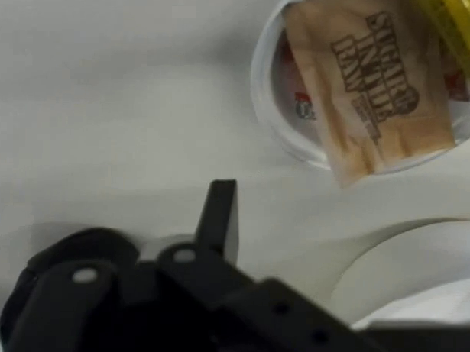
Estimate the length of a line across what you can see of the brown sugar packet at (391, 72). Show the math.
Real span ≈ 4.4 cm
Opposite edges: (309, 98), (441, 57)
Apparent span = √((441 − 309)² + (98 − 57)²) = 138 px
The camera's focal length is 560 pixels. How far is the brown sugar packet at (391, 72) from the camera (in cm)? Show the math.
Distance = focal length × real span ÷ apparent span = 560 × 4.4 ÷ 138 = 17.9 cm
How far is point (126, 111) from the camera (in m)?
0.206
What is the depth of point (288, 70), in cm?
19.7
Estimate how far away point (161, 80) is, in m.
0.199
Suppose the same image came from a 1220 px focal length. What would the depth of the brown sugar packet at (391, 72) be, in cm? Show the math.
Distance = focal length × real span ÷ apparent span = 1220 × 4.4 ÷ 138 = 38.9 cm
